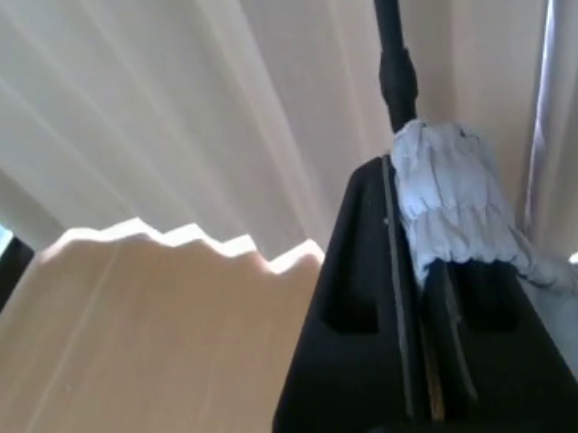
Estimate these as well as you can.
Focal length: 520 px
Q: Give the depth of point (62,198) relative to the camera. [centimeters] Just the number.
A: 141.8
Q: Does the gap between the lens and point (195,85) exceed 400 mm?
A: yes
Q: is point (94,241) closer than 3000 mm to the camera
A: yes
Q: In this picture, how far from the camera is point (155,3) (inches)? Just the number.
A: 31.0
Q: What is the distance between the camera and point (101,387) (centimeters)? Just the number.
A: 138.5
